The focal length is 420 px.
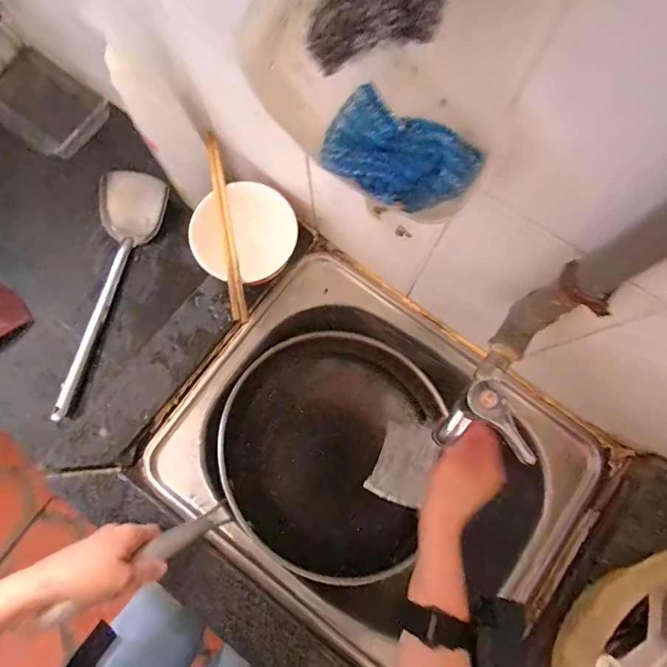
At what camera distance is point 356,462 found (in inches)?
25.12

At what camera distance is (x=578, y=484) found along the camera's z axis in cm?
52.0

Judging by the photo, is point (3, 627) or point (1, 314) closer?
point (3, 627)

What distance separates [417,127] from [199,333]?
15.79 inches

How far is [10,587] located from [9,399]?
298 mm

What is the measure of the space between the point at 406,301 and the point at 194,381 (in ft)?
0.975

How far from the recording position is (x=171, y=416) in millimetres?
533

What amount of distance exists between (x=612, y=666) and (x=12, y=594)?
0.479 metres

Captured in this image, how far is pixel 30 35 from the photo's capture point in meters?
0.628

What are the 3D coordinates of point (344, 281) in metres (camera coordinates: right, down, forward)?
(0.015, -0.070, 0.568)

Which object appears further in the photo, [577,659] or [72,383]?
[72,383]

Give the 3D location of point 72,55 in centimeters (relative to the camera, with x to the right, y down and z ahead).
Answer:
(-39.6, -42.1, 63.6)

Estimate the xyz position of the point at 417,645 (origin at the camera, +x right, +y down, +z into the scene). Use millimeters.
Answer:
(69, 256, 344)

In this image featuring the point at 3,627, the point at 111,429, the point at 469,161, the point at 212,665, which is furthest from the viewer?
the point at 212,665

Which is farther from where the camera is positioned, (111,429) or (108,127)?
(108,127)

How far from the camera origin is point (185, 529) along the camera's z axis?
0.461 metres

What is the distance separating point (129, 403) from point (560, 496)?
55.0 cm

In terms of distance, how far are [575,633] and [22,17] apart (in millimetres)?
997

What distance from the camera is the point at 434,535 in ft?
1.278

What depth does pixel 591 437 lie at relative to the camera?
0.527m

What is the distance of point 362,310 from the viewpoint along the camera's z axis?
0.577 meters

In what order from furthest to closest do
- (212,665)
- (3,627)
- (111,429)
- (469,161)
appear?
(212,665)
(111,429)
(3,627)
(469,161)

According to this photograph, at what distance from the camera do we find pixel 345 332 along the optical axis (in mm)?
595
